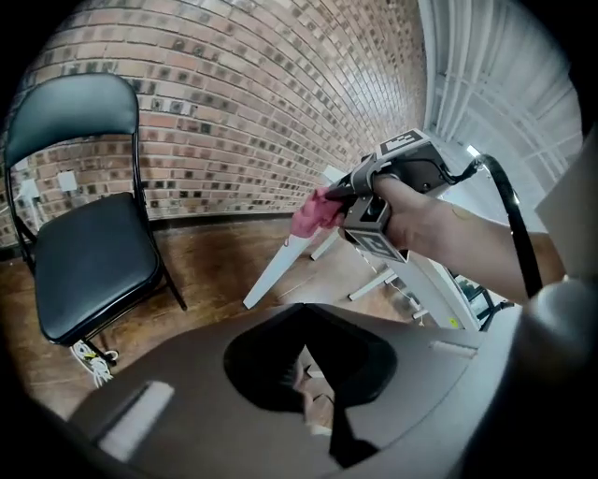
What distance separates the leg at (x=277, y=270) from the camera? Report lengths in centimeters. 48.7 cm
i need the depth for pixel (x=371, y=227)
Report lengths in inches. 5.3 in
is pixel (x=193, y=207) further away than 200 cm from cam no
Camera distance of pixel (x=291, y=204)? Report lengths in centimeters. 140.7 cm
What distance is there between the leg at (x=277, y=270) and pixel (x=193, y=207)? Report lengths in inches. 27.9 in
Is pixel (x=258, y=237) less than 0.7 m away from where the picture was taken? no
